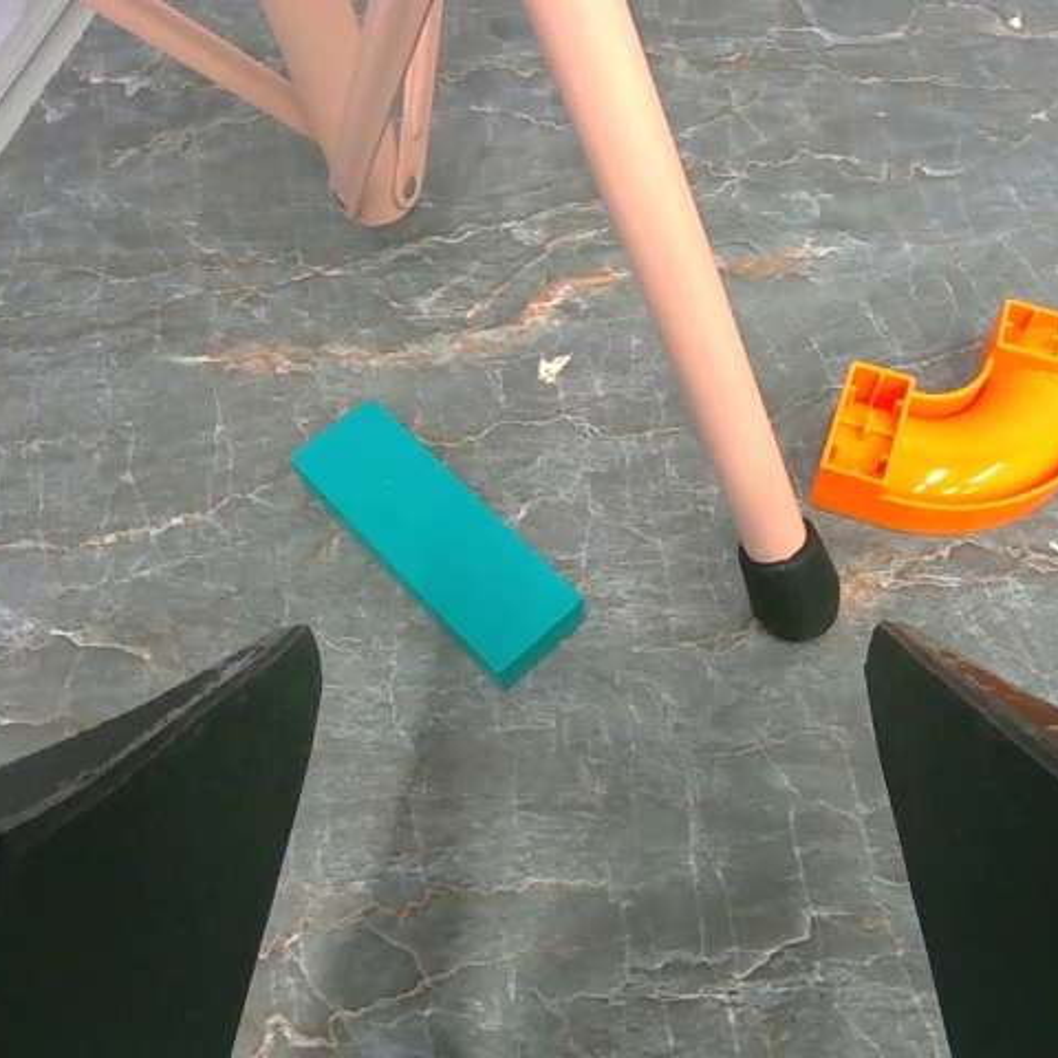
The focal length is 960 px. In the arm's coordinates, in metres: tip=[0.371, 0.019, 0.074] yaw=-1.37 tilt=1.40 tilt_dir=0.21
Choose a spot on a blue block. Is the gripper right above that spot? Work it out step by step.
Blue block: pixel (510, 607)
Spot straight below the gripper: (602, 765)
Gap right in the picture ≈ -0.020 m
Gap up in the picture ≈ 0.031 m
Picture right, in the arm's axes = (cos(yaw), sin(yaw)) = (cos(-1.37), sin(-1.37)) = (0.199, -0.980)
Picture up, in the arm's axes = (-sin(yaw), cos(yaw)) = (0.980, 0.199)
Move = gap right × picture right + gap up × picture up = -0.020 × (0.199, -0.980) + 0.031 × (0.980, 0.199) = (0.026, 0.026) m
New position = tip + move = (0.371, 0.019) + (0.026, 0.026) = (0.397, 0.045) m
Distance to move = √(0.026² + 0.026²) = 0.037 m
Lined up (within 0.02 m)? 0.037 ≥ 0.02, so no
